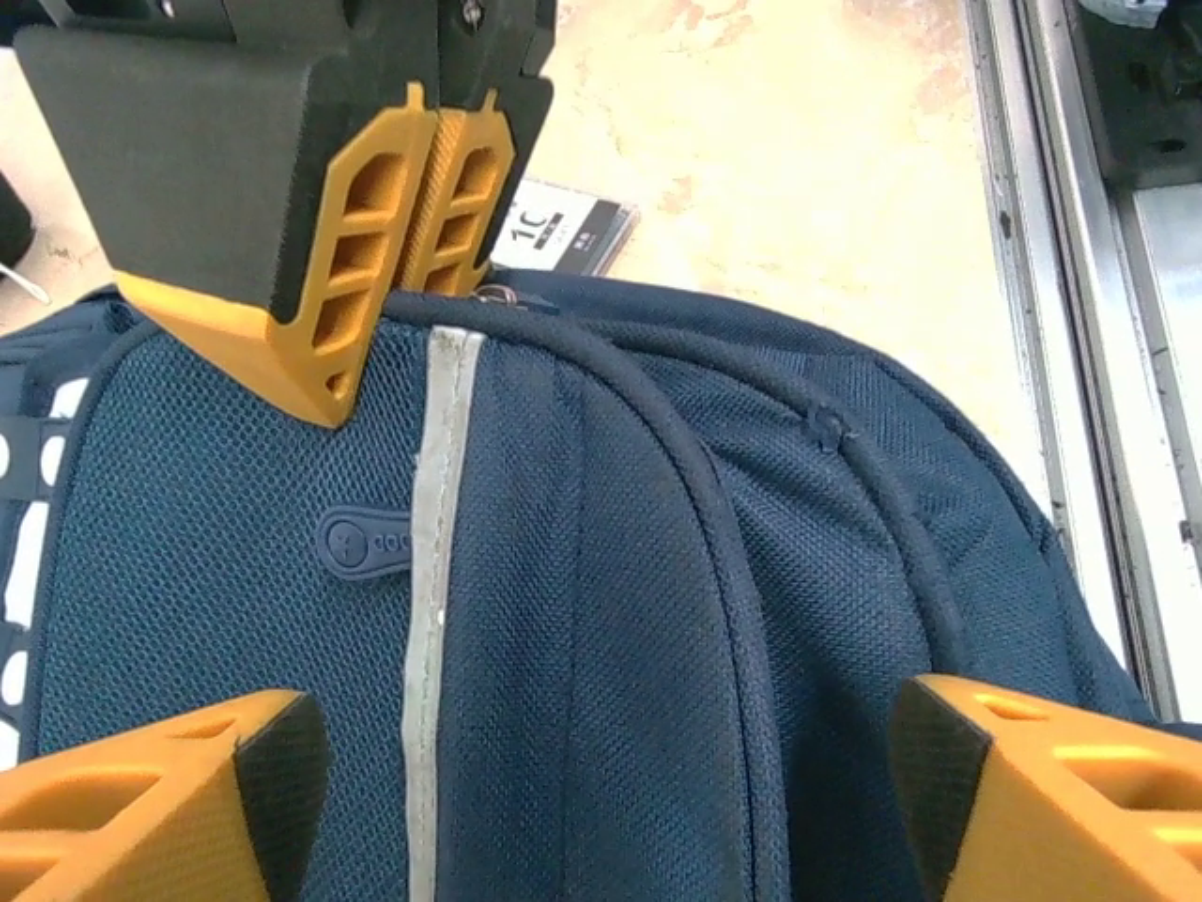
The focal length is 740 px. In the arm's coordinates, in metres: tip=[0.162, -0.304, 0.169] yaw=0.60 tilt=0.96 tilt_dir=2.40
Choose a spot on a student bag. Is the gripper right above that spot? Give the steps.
Student bag: pixel (620, 619)
Spot straight below the gripper: (634, 727)
Offset right in the image ≈ -0.001 m
Offset up in the image ≈ 0.016 m
Image right, in the arm's axes = (cos(yaw), sin(yaw)) = (cos(0.60), sin(0.60)) = (0.825, 0.565)
Image up, in the arm's axes = (-sin(yaw), cos(yaw)) = (-0.565, 0.825)
Move = offset right * image right + offset up * image up = -0.001 * (0.825, 0.565) + 0.016 * (-0.565, 0.825) = (-0.010, 0.013) m
Target = tip + move = (0.162, -0.304) + (-0.010, 0.013) = (0.152, -0.291) m
Length of the move = sqrt((-0.010)^2 + 0.013^2) = 0.016 m
Lined up (within 0.02 m)? 0.016 < 0.02, so yes
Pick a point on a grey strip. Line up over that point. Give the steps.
Grey strip: pixel (434, 564)
Spot straight below the gripper: (634, 727)
Offset right in the image ≈ -0.032 m
Offset up in the image ≈ 0.026 m
Image right, in the arm's axes = (cos(yaw), sin(yaw)) = (cos(0.60), sin(0.60)) = (0.825, 0.565)
Image up, in the arm's axes = (-sin(yaw), cos(yaw)) = (-0.565, 0.825)
Move = offset right * image right + offset up * image up = -0.032 * (0.825, 0.565) + 0.026 * (-0.565, 0.825) = (-0.041, 0.003) m
Target = tip + move = (0.162, -0.304) + (-0.041, 0.003) = (0.121, -0.301) m
Length of the move = sqrt((-0.041)^2 + 0.003^2) = 0.041 m
Lined up to begin with (within 0.02 m)? 0.041 >= 0.02, so no
